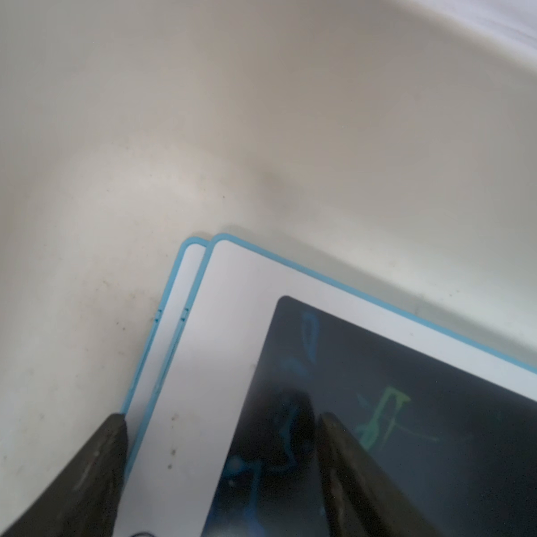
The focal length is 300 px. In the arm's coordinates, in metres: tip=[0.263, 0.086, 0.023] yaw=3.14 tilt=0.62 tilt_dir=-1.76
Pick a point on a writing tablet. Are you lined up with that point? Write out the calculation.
Writing tablet: at (510, 453)
Spot straight below the gripper: (223, 427)
Error right in the image ~ 0.103 m
Error up in the image ~ -0.013 m
Image right, in the arm's axes = (cos(yaw), sin(yaw)) = (cos(3.14), sin(3.14)) = (-1.000, 0.002)
Image up, in the arm's axes = (-sin(yaw), cos(yaw)) = (-0.002, -1.000)
Move = error right * image right + error up * image up = 0.103 * (-1.000, 0.002) + (-0.013) * (-0.002, -1.000) = (-0.103, 0.013) m
Goal = tip + move = (0.263, 0.086) + (-0.103, 0.013) = (0.160, 0.099) m
Length of the move = sqrt((-0.103)**2 + 0.013**2) = 0.104 m
Lined up (within 0.02 m)? 0.104 >= 0.02, so no
